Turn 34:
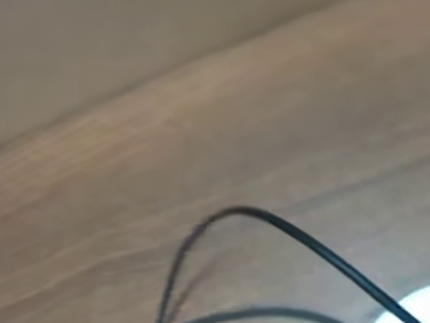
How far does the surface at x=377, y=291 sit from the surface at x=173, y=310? 5.6 inches
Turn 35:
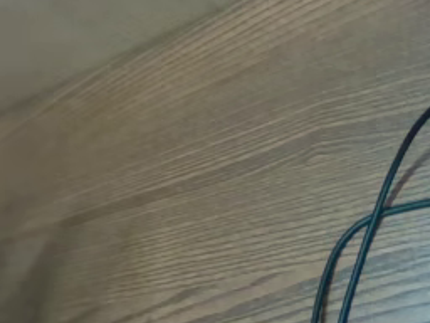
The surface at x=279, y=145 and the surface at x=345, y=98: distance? 2.4 inches
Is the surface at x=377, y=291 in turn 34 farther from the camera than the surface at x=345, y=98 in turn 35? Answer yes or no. no
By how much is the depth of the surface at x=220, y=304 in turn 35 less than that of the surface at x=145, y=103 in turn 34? 3.2 inches
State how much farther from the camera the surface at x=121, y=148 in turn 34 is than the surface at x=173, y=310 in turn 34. 3.4 inches
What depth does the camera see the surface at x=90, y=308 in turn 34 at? 16.2 inches
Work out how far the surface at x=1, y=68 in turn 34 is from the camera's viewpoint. 18.1 inches
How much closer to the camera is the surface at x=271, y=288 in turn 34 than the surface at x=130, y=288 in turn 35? 3.9 inches
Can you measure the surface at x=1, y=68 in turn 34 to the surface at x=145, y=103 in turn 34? 4.6 inches
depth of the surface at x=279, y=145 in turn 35 16.7 inches
